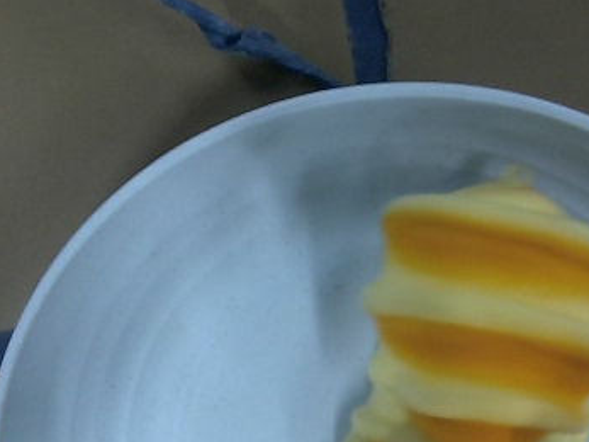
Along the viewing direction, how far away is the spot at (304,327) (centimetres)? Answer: 20.3
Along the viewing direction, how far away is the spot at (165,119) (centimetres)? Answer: 20.1
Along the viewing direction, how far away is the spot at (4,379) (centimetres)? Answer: 18.5
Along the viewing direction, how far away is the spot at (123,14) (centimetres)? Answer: 19.7
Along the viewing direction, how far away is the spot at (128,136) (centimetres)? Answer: 20.2
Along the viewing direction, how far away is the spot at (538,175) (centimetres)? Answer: 18.4
